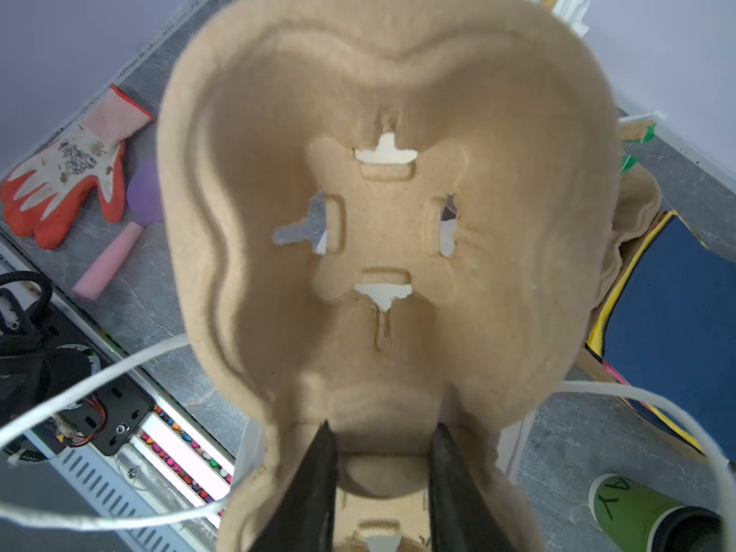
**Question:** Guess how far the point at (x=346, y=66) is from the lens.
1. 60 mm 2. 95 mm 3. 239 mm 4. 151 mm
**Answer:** 1. 60 mm

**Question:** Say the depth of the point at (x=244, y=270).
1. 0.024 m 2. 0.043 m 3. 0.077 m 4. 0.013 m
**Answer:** 3. 0.077 m

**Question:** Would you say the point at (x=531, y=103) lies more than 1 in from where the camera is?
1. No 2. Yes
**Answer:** 2. Yes

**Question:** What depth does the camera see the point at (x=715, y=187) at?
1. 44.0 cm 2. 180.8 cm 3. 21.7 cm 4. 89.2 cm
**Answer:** 1. 44.0 cm

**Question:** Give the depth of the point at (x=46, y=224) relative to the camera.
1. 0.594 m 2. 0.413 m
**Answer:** 2. 0.413 m

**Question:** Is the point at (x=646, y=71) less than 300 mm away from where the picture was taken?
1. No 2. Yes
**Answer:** 1. No

